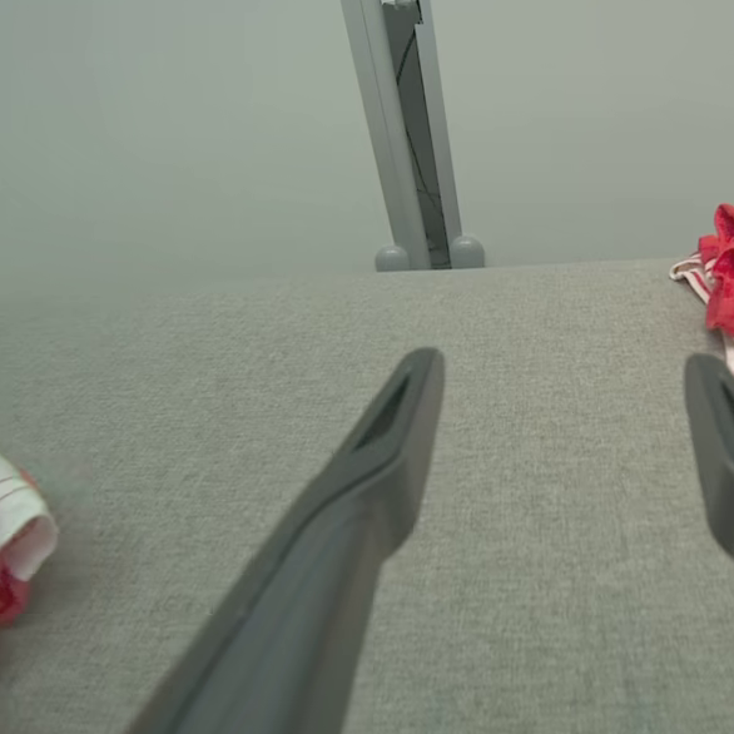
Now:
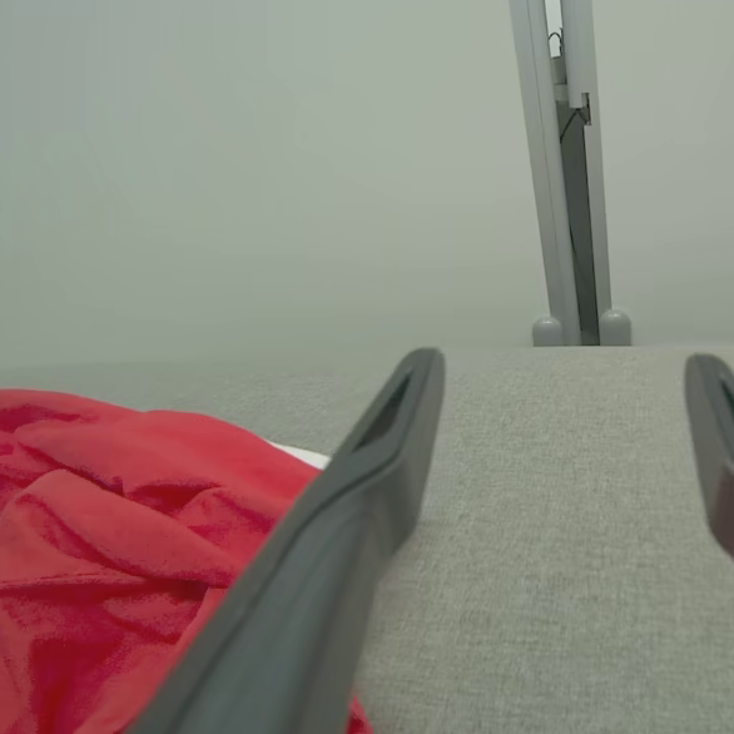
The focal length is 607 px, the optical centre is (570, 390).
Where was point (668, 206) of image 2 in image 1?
[513, 117]
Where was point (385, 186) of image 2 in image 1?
[177, 90]
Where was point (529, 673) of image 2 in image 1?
hidden
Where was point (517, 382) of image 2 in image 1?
[300, 310]
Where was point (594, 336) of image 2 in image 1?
[444, 261]
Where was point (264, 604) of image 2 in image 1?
on the gripper
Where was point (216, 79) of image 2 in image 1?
out of view
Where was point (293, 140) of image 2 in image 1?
[55, 34]
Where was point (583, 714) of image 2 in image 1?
hidden
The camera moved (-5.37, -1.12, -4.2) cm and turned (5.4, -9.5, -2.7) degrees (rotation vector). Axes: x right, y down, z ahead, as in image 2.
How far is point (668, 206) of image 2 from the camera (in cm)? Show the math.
Same point in image 1: (513, 117)
Lens distortion: small
With the camera's turn undone = (513, 117) rotated by (-5.4, 9.5, 2.7) degrees = (625, 183)
Shift in x = 625 - 668 = -43 px
Pixels from centre = 625 - 570 = 55 px
Depth = (focal length * move right - pixels from centre * move ahead) / shift = (607 * (-5.37) - 55 * (-4.2)) / (-43) = (-3259.59 - (-231)) / (-43) = -3028.59 / (-43) = 70.4 cm
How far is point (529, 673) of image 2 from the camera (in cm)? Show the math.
Same point in image 1: hidden, so can't triangulate
Depth by eye: about 20.2 cm
